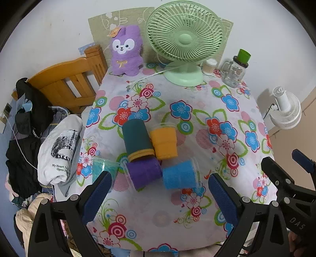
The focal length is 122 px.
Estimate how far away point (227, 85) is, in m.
0.461
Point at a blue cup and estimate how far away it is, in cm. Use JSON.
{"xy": [180, 175], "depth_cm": 25.2}
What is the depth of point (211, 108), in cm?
40.1
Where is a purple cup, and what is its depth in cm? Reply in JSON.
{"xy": [143, 174], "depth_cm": 25.3}
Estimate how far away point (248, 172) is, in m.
0.307
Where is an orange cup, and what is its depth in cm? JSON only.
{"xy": [164, 141], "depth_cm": 28.9}
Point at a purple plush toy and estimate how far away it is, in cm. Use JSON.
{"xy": [125, 51], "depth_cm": 36.6}
